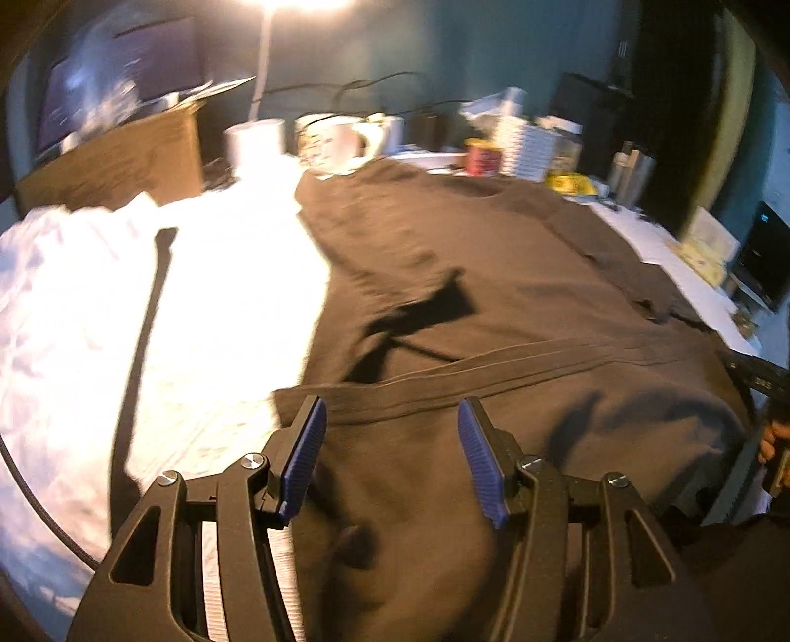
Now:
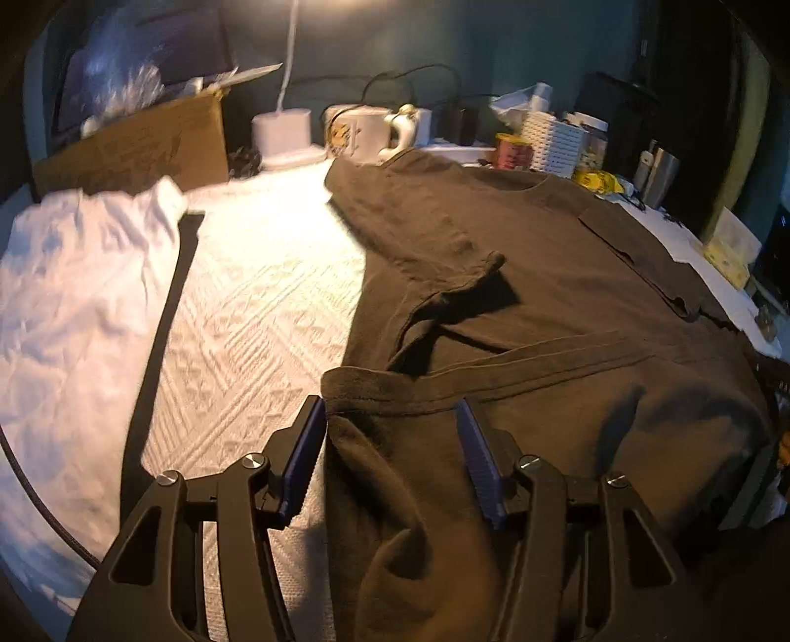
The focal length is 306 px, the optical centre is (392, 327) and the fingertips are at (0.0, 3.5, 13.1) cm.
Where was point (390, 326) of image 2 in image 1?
[345, 339]
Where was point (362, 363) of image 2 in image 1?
[319, 375]
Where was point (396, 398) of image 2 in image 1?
[349, 407]
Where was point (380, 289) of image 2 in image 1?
[339, 303]
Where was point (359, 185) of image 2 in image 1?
[325, 198]
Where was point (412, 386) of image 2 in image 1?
[363, 396]
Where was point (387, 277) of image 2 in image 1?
[346, 290]
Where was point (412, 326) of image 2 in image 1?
[365, 339]
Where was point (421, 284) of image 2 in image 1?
[377, 297]
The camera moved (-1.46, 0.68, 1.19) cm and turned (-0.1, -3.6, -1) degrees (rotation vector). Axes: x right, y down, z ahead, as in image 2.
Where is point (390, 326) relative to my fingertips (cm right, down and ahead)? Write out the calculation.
Same point in image 1: (345, 339)
Lens distortion: small
Without the rotation = (345, 339) rotated by (0.1, 3.6, 1) degrees = (364, 338)
Shift in x = 364 − 390 = -26 px
Pixels from centre = 364 − 392 = -28 px
Depth = (focal length × move right − pixels from centre × move ahead) / shift = (306 × (-1.46) − (-28) × 1.19) / (-26) = (-446.76 − (-33.32)) / (-26) = -413.44 / (-26) = 15.9 cm
Right of the camera = (x − centre x) × depth / focal length = (390 − 392) × 15.9 / 306 = -0.1 cm
Down from the camera = (y − centre y) × depth / focal length = (326 − 327) × 15.9 / 306 = -0.1 cm
Offset = (right, down, depth) − fingertips = (-0.1, -0.1, 15.9) − (0.0, 3.5, 13.1) = (-0.1, -3.6, 2.8) cm
Would closing now pinch that exact spot? no
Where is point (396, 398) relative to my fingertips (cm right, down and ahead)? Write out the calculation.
Same point in image 1: (349, 407)
Lens distortion: small
Without the rotation = (349, 407) rotated by (0.1, 3.6, 1) degrees = (367, 405)
Shift in x = 367 − 396 = -29 px
Pixels from centre = 367 − 392 = -25 px
Depth = (focal length × move right − pixels from centre × move ahead) / shift = (306 × (-1.46) − (-25) × 1.19) / (-29) = (-446.76 − (-29.75)) / (-29) = -417.01 / (-29) = 14.4 cm
Right of the camera = (x − centre x) × depth / focal length = (396 − 392) × 14.4 / 306 = 0.2 cm
Down from the camera = (y − centre y) × depth / focal length = (398 − 327) × 14.4 / 306 = 3.3 cm
Offset = (right, down, depth) − fingertips = (0.2, 3.3, 14.4) − (0.0, 3.5, 13.1) = (0.2, -0.2, 1.3) cm
Would closing now pinch that exact spot? maybe
